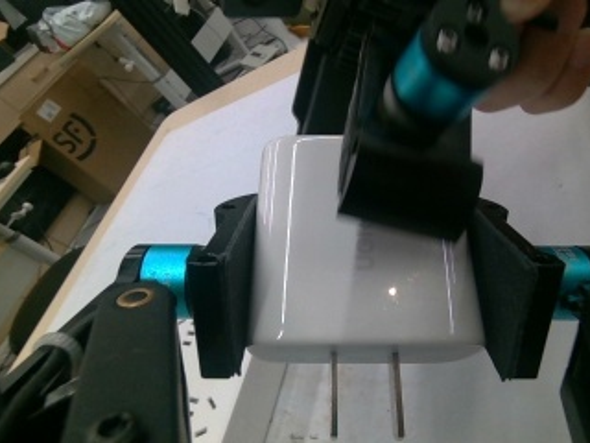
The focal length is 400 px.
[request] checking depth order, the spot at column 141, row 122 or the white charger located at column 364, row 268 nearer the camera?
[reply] the white charger located at column 364, row 268
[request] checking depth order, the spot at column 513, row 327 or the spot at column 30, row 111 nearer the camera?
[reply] the spot at column 513, row 327
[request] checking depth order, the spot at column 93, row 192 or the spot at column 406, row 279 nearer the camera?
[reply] the spot at column 406, row 279
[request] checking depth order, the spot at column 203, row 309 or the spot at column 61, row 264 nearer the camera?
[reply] the spot at column 203, row 309
